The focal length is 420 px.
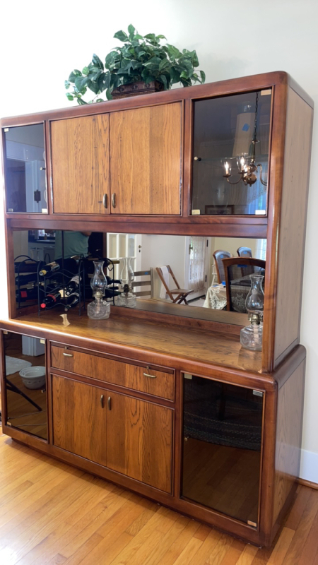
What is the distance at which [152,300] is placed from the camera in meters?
2.52

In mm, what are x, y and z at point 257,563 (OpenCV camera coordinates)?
(425, 1214, 1803)

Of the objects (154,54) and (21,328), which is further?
(21,328)

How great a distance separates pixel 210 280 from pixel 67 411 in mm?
1089

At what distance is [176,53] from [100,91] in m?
0.48

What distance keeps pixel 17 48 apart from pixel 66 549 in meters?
3.22

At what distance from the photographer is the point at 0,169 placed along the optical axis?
3.36m

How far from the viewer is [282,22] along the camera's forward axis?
210 centimetres

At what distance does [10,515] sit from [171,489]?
812 millimetres

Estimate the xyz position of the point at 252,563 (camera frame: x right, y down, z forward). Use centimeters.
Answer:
(40, 121, 181)

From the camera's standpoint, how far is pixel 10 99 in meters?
3.17

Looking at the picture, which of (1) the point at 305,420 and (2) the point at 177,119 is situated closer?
(2) the point at 177,119

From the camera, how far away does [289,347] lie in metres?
2.04

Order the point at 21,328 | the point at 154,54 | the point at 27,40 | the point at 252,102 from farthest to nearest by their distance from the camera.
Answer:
the point at 27,40 → the point at 21,328 → the point at 154,54 → the point at 252,102

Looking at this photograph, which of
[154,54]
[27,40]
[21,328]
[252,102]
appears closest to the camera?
[252,102]

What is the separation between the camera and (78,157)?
226 centimetres

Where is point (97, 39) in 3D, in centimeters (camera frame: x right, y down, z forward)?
(-40, -159, 272)

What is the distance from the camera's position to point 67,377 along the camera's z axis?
7.68 feet

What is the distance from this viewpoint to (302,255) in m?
2.12

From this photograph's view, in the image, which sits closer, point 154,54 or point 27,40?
point 154,54

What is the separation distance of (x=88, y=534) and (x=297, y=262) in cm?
162

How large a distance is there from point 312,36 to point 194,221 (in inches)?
42.8

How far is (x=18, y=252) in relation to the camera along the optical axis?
271 cm
